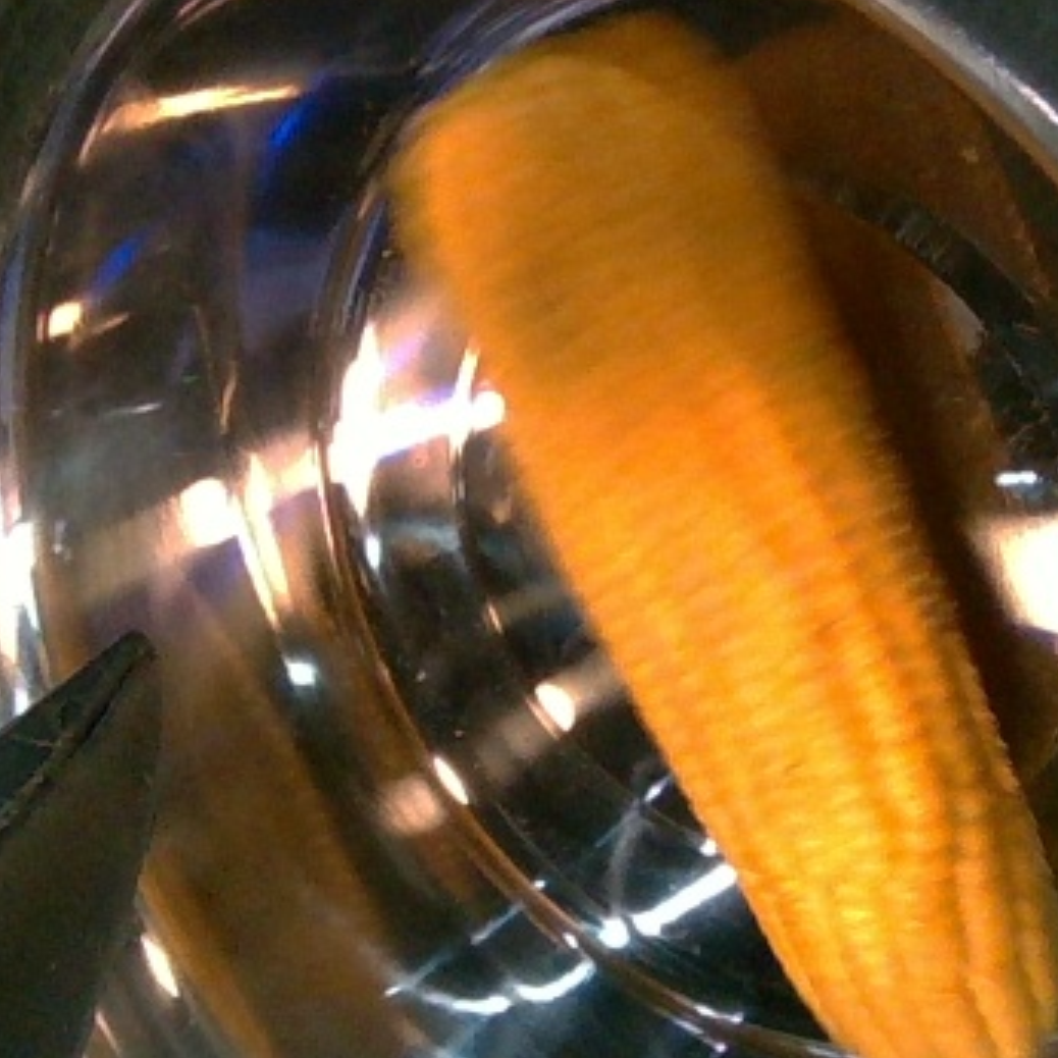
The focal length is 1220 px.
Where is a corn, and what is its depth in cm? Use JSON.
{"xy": [747, 585], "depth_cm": 15.5}
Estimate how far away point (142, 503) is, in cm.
22.8
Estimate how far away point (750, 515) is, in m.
0.155
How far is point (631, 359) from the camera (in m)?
0.158
